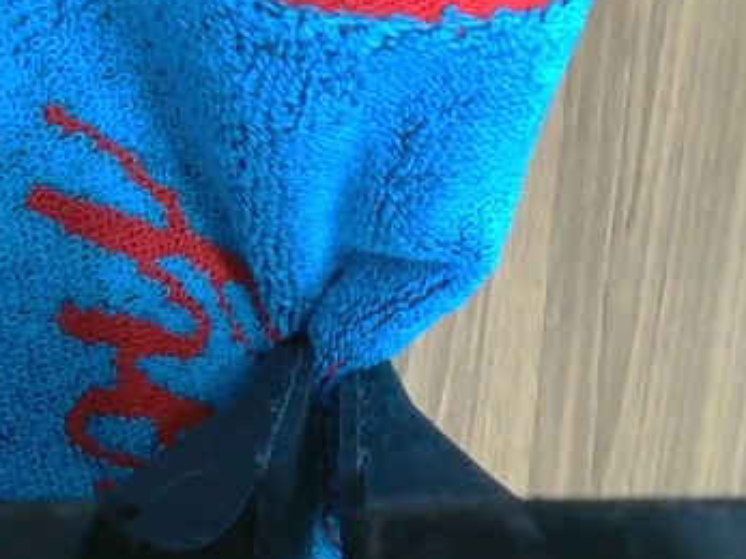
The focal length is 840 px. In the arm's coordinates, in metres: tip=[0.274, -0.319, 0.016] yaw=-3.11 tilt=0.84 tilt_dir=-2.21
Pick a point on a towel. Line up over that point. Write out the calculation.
Towel: at (82, 93)
Going straight down, the gripper lands at: (305, 335)
Error right in the image ≈ -0.043 m
Error up in the image ≈ 0.047 m
Image right, in the arm's axes = (cos(yaw), sin(yaw)) = (cos(-3.11), sin(-3.11)) = (-1.000, -0.032)
Image up, in the arm's axes = (-sin(yaw), cos(yaw)) = (0.032, -1.000)
Move = error right × image right + error up × image up = -0.043 × (-1.000, -0.032) + 0.047 × (0.032, -1.000) = (0.045, -0.046) m
Target = tip + move = (0.274, -0.319) + (0.045, -0.046) = (0.319, -0.365) m
Length of the move = √(0.045² + (-0.046)²) = 0.064 m
Already lined up (within 0.02 m)? 0.064 ≥ 0.02, so no
